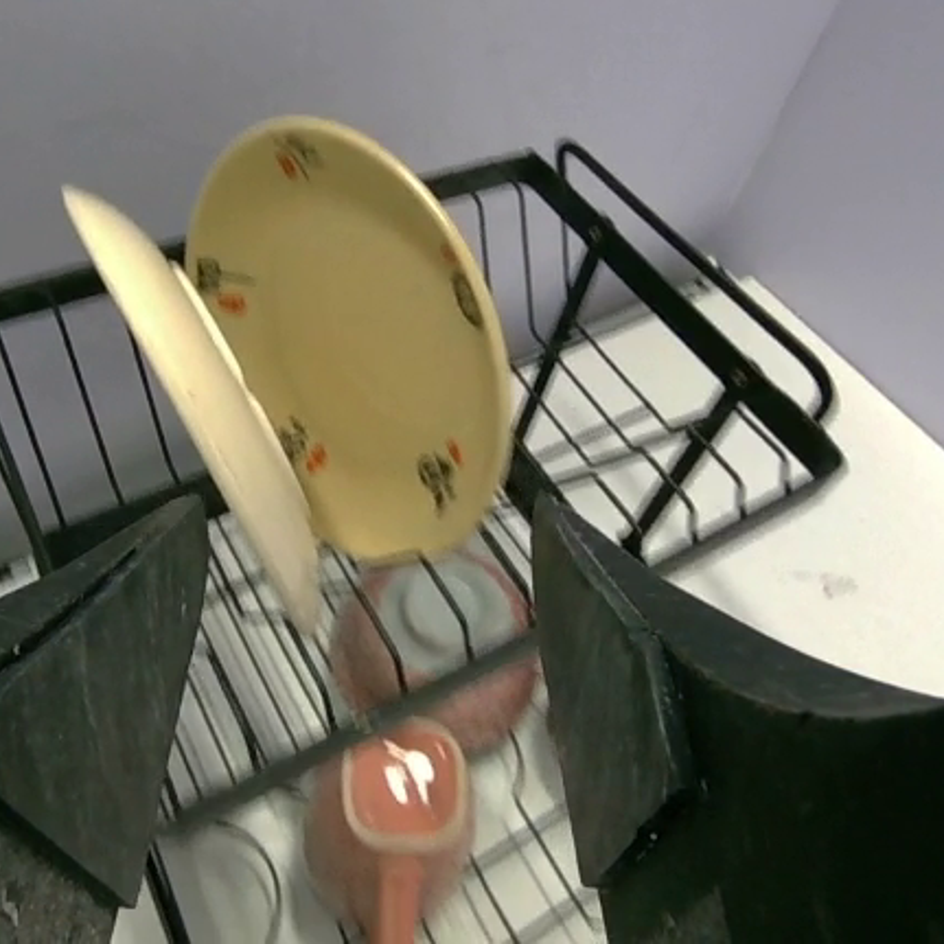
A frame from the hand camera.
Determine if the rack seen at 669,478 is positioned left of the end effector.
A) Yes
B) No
B)
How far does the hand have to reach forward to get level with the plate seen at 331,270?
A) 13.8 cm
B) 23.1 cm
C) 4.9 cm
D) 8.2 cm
A)
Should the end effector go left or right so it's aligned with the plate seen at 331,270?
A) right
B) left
B)
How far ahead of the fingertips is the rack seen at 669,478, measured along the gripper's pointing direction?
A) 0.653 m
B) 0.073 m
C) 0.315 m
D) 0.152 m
D)
